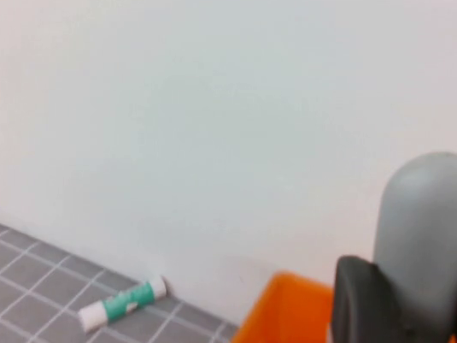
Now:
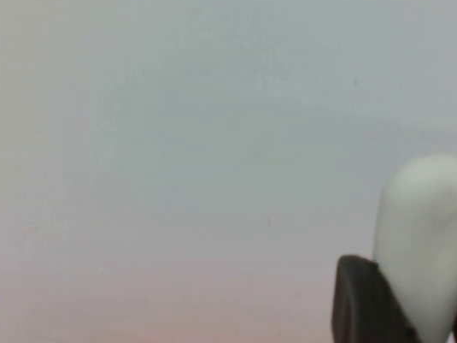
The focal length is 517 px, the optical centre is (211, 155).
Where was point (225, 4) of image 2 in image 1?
out of view
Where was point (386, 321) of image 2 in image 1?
on the gripper
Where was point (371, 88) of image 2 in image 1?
out of view
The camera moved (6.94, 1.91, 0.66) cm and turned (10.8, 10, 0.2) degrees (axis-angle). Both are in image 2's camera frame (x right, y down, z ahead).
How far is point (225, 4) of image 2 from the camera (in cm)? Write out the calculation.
Same point in image 1: out of view, so can't triangulate
Depth by eye ~ 29.1 cm
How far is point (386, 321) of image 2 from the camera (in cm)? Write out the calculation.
Same point in image 1: it moves with the camera, so can't triangulate
Depth by eye ~ 8.8 cm
